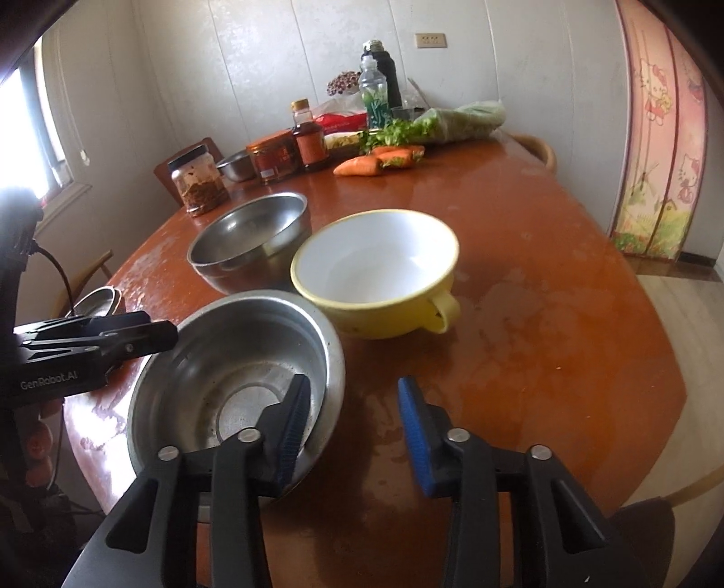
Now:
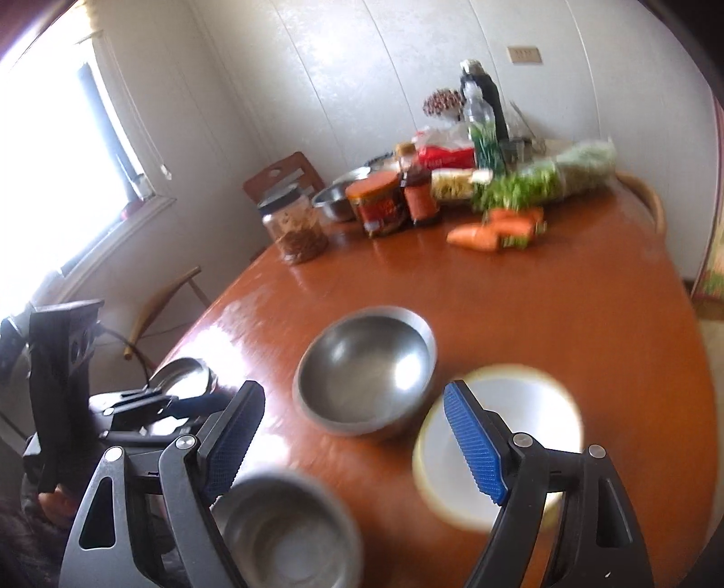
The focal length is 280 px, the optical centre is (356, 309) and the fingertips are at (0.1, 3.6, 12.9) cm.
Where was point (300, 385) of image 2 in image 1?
[192, 255]
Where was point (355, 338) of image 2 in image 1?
[244, 217]
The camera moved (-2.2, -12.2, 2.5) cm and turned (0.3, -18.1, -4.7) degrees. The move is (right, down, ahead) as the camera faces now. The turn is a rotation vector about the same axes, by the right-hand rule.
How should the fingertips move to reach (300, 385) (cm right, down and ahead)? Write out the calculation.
Same point in image 1: (192, 255)
Lens distortion: too large to triangulate
Depth ≈ 22.6 cm
Right of the camera ≈ -4.7 cm
Down from the camera ≈ 6.4 cm
From the fingertips = (right, down, depth) − fingertips = (-4.7, 6.4, 22.6) − (0.1, 3.6, 12.9) = (-4.8, 2.8, 9.7) cm
Between the fingers? no
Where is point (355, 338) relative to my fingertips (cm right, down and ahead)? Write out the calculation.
Same point in image 1: (244, 217)
Lens distortion: large, but it mostly cancels out here
Corrected for the turn = (244, 217) rotated by (-0.3, 18.1, 4.7) degrees = (345, 220)
Shift in y = 220 − 338 = -118 px
Pixels from centre = 220 − 309 = -89 px
Depth = (focal length × move down − pixels from centre × move ahead) / shift = (280 × (-12.2) − (-89) × 2.5) / (-118) = (-3416 − (-222.5)) / (-118) = -3193.5 / (-118) = 27.1 cm
Right of the camera = (x − centre x) × depth / focal length = (355 − 356) × 27.1 / 280 = -0.1 cm
Down from the camera = (y − centre y) × depth / focal length = (338 − 309) × 27.1 / 280 = 2.8 cm
From the fingertips = (right, down, depth) − fingertips = (-0.1, 2.8, 27.1) − (0.1, 3.6, 12.9) = (-0.2, -0.8, 14.2) cm
Between the fingers? no
